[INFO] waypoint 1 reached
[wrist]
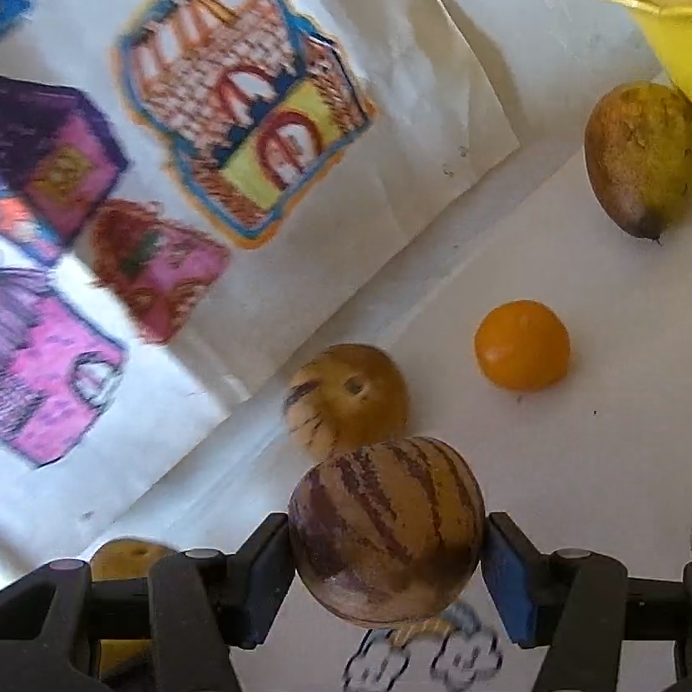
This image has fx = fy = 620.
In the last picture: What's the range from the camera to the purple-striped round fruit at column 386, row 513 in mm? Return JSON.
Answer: {"value_mm": 122}
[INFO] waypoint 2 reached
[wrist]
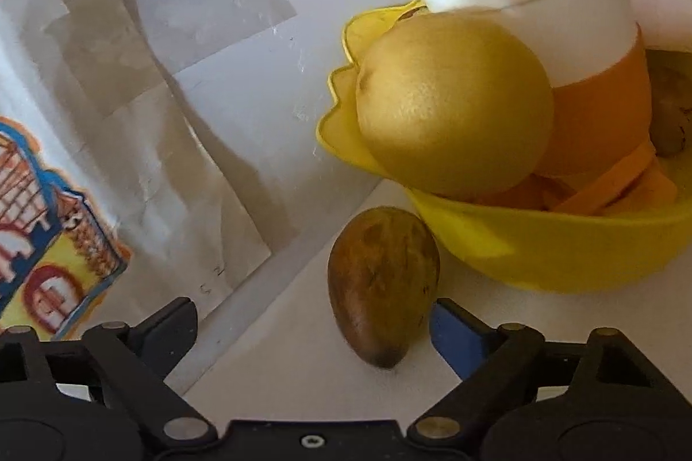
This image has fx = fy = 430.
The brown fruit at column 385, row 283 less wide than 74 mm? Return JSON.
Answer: {"value": true}
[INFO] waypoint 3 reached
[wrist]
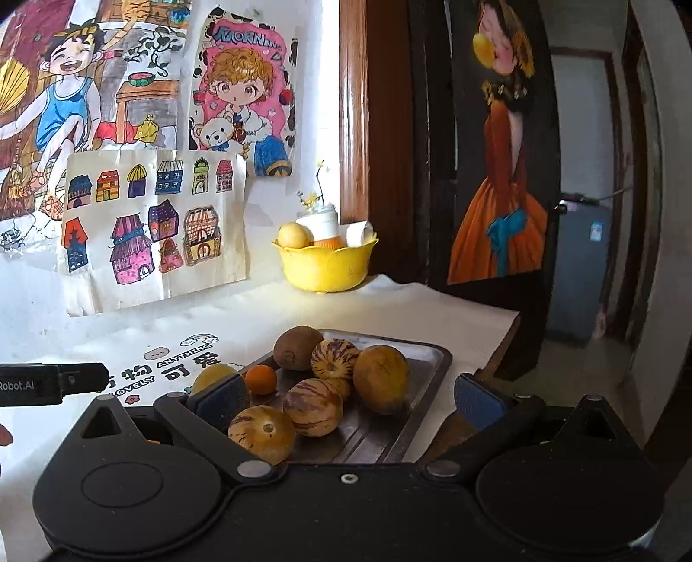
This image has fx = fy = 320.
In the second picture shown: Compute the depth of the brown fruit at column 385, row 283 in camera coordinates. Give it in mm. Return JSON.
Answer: {"value_mm": 174}
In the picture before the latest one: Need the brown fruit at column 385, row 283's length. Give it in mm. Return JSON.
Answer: {"value_mm": 72}
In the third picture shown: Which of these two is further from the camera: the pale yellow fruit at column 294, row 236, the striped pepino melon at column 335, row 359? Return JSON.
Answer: {"value": "pale yellow fruit"}
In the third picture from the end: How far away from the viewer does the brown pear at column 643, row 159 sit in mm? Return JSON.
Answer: {"value_mm": 219}
